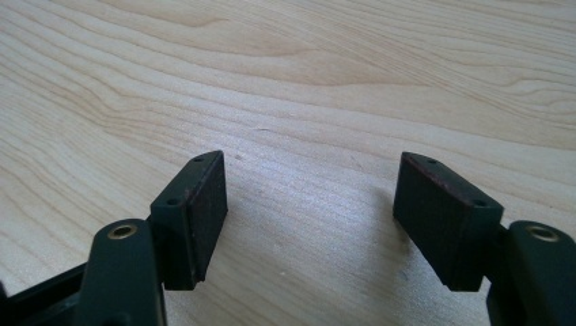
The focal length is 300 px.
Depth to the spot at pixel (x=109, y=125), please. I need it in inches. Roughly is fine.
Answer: 5
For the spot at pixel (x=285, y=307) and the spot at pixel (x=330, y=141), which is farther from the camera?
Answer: spot at pixel (x=330, y=141)
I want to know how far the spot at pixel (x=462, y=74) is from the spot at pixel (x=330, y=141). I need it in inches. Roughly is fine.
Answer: 3
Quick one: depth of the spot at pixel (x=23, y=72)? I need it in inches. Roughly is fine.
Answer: 5
